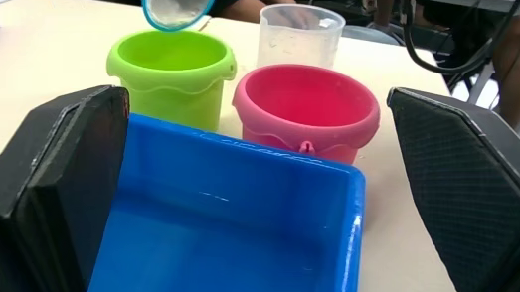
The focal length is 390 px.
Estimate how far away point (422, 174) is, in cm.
8.5
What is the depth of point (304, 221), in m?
0.267
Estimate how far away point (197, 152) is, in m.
0.269
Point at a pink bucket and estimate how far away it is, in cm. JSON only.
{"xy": [305, 109], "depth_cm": 35.2}
